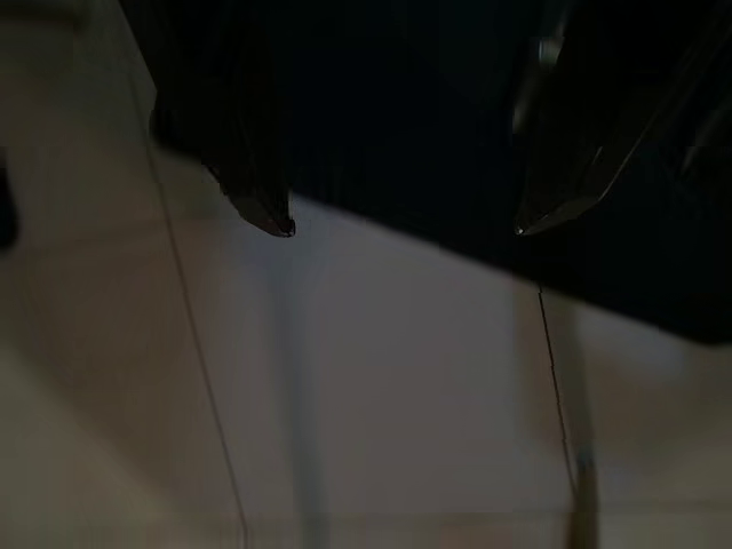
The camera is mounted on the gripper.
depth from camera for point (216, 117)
Roughly 72 mm
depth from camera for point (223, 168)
Roughly 81 mm
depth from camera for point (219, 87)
Roughly 68 mm
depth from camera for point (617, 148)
Roughly 74 mm
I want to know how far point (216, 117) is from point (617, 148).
Roughly 65 mm
